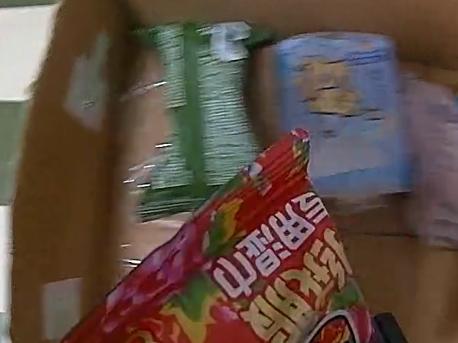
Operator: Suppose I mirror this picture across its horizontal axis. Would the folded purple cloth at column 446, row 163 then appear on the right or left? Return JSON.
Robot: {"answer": "right"}
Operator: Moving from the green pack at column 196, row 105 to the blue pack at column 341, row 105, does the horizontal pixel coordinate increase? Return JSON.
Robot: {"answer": "yes"}
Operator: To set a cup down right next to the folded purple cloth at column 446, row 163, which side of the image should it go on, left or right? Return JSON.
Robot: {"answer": "right"}
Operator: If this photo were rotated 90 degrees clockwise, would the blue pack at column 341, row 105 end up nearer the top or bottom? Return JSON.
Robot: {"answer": "bottom"}
